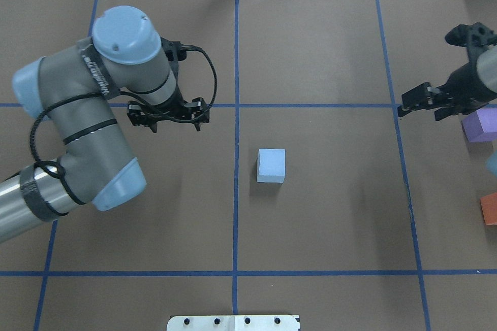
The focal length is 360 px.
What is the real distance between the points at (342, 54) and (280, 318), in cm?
67.1
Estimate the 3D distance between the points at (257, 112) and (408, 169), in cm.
38.7
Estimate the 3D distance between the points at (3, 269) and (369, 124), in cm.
89.0
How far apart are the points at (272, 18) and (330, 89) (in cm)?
26.5
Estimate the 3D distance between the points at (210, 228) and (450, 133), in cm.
63.0
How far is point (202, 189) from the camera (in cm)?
82.4
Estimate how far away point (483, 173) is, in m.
0.840
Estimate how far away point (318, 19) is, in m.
0.993
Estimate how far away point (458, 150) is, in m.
0.861
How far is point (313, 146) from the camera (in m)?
0.864
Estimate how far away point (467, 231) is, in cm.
79.3
